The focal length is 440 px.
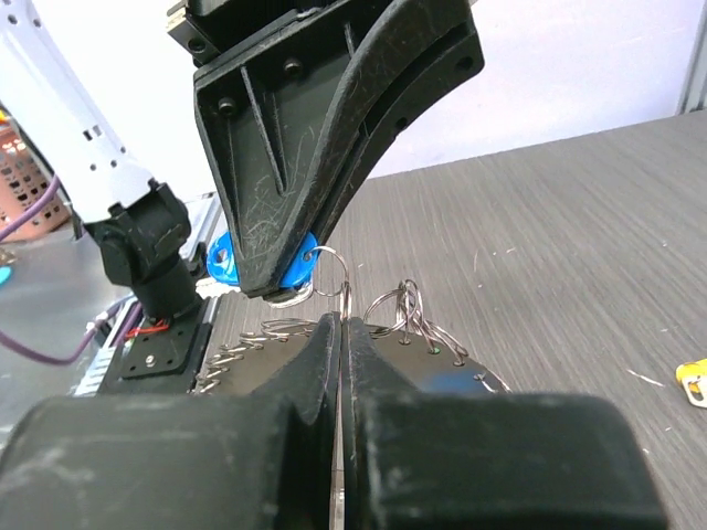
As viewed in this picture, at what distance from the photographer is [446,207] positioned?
0.57 m

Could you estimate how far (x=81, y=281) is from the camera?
614 mm

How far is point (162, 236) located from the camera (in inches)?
16.60

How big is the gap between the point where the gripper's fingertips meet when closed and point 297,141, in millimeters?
65

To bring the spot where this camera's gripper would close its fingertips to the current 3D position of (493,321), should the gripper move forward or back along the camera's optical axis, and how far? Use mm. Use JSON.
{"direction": "forward", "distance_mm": 249}

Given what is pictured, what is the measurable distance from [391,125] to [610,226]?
409 mm

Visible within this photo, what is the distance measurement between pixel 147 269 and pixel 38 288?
0.32m

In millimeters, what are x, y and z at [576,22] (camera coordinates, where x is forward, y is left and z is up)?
(612, -326, 353)

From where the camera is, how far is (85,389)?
1.432ft

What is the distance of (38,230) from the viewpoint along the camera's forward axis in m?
0.75

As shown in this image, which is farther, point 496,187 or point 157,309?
point 496,187

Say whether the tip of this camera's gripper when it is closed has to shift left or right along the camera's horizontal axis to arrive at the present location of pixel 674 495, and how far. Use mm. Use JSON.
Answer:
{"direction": "right", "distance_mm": 200}

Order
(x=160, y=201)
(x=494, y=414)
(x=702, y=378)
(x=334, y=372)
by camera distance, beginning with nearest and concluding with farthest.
(x=494, y=414), (x=334, y=372), (x=702, y=378), (x=160, y=201)

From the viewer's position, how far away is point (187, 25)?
14.5 centimetres

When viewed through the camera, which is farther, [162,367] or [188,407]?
[162,367]

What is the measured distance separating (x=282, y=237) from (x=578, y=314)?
333 millimetres

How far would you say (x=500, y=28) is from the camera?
0.61 m

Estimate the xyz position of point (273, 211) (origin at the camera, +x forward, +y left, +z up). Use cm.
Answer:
(15.1, 2.6, 2.0)

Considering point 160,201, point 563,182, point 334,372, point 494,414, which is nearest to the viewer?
point 494,414

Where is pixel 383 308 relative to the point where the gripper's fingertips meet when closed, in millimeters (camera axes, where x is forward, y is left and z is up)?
(292, -39, -21)

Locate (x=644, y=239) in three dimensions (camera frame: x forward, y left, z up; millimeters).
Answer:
(444, -307, 32)

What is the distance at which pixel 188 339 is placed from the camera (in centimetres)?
45.3

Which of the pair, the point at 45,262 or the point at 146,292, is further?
the point at 45,262

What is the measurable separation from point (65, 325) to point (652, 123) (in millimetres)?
855

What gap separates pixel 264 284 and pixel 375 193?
51.0 centimetres

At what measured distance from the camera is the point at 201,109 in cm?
15.9

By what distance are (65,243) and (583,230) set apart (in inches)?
30.52
